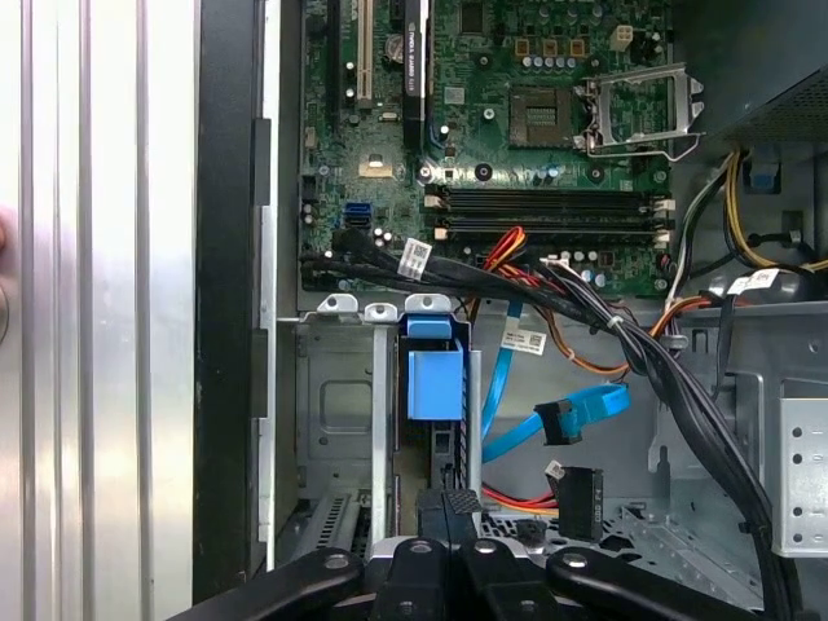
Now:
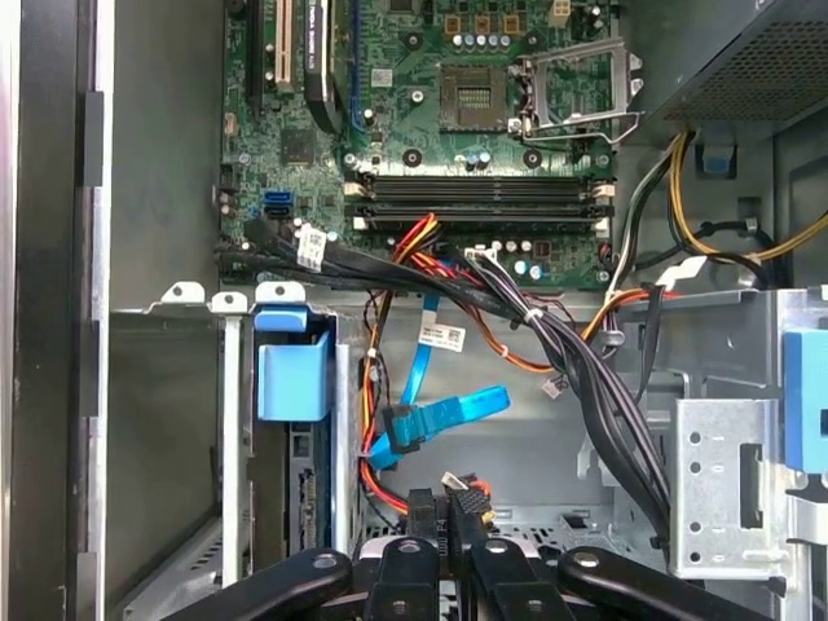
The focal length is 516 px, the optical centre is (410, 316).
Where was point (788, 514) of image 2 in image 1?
out of view
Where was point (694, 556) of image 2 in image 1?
[796, 537]
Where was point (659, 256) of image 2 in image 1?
[709, 266]
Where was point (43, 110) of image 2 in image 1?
[221, 136]
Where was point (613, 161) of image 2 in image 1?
[669, 176]
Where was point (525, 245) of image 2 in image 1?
[592, 255]
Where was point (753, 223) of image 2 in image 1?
[797, 235]
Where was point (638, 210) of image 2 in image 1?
[693, 222]
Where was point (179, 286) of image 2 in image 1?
[334, 298]
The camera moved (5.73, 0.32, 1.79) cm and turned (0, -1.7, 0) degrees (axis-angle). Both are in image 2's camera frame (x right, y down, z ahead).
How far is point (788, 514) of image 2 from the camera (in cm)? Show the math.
Match in image 1: out of view, so can't triangulate
Depth by eye ≈ 17.1 cm
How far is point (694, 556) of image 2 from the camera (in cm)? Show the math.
Match in image 1: (796, 537)
Lens distortion: small
With the camera's turn undone = (796, 537) rotated by (0, 1.7, 0) degrees = (820, 542)
Disparity in x = 820 - 694 = 126 px
Pixels from centre = 820 - 410 = 410 px
Depth = (focal length * move right - pixels from centre * move ahead) / disparity = (516 * 5.73 - 410 * 1.79) / 126 = (2956.68 - 733.9) / 126 = 2222.78 / 126 = 17.6 cm
